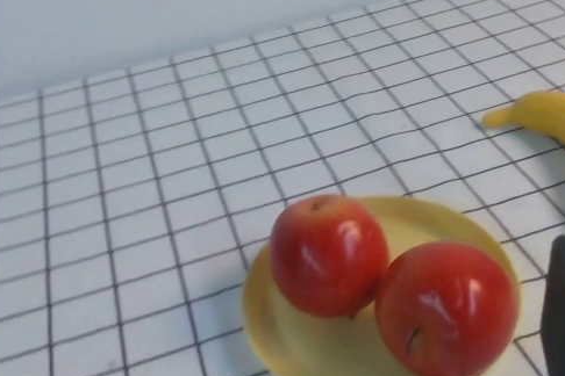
If the banana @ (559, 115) drifted to the left in the image, would it gain clearance from the apple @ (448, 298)?
no
Suppose the apple was accidentally set down in the banana's spot. To return it, should it go right or left in this view?
left
A robot ignoring depth compares the image sizes of the apple and the banana. Would it overestimate or underestimate the true size of the banana relative to the apple?
underestimate
Adding atmospheric haze in post, where far objects fade toward gray, which of the apple or the banana would fade more toward gray?
the banana
Which of the apple or the banana would a wiper moving upward from the image's bottom border reach sooner?
the apple
